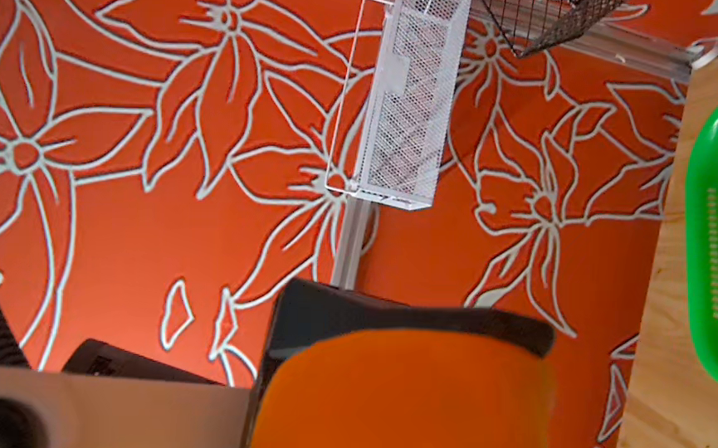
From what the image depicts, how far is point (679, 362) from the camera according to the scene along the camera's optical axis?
2.120ft

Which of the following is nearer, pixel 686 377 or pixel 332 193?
pixel 686 377

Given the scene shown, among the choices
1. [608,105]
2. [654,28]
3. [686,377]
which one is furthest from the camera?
[608,105]

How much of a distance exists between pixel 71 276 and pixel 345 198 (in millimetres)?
358

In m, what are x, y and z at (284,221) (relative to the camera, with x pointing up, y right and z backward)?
(0.002, -0.097, -0.763)

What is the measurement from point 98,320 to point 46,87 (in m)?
0.283

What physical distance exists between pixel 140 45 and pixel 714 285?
0.721 meters

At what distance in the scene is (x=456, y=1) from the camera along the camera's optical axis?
24.62 inches

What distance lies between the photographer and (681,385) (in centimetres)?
63.4

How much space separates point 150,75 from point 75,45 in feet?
0.310

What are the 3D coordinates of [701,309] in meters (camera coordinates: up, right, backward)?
(-0.076, 0.327, -0.498)

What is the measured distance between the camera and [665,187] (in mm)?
798

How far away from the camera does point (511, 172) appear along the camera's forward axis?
78.5cm

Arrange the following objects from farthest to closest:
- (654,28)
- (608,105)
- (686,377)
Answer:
(608,105) > (654,28) > (686,377)

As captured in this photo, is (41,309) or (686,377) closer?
(686,377)

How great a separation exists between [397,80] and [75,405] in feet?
1.769

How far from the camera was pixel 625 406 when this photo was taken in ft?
2.587

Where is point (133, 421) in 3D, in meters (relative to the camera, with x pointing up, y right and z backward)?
(-0.045, -0.054, -0.140)

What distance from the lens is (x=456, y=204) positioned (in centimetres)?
78.0

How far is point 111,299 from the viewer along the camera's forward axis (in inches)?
29.43

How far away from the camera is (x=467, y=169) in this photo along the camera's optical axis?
782 millimetres

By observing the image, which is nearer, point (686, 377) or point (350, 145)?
point (686, 377)

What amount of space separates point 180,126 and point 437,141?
1.138 ft
